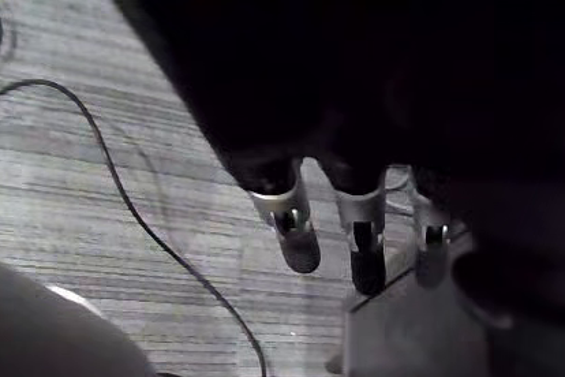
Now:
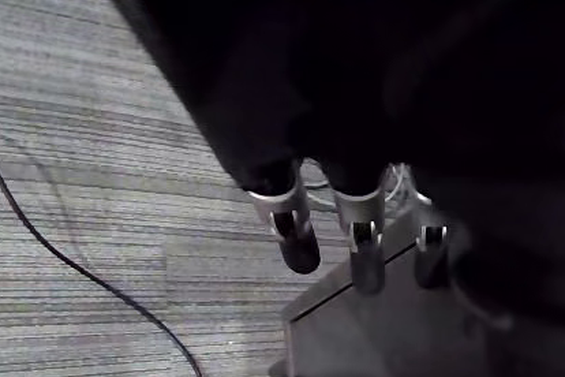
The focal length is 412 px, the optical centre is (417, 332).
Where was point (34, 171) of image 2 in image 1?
[138, 160]
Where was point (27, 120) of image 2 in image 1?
[134, 113]
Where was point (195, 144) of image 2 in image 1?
hidden
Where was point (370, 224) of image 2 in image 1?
on the gripper
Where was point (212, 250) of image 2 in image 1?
hidden
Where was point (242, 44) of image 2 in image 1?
on the gripper
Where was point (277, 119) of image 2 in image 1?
on the gripper
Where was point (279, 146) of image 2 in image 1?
on the gripper
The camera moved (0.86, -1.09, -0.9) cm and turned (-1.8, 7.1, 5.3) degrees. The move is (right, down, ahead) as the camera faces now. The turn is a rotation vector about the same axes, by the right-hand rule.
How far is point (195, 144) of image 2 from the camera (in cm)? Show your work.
Same point in image 1: hidden, so can't triangulate
Estimated depth ≈ 57.6 cm
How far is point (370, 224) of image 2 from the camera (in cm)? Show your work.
Same point in image 1: it moves with the camera, so can't triangulate
Estimated depth ≈ 15.7 cm
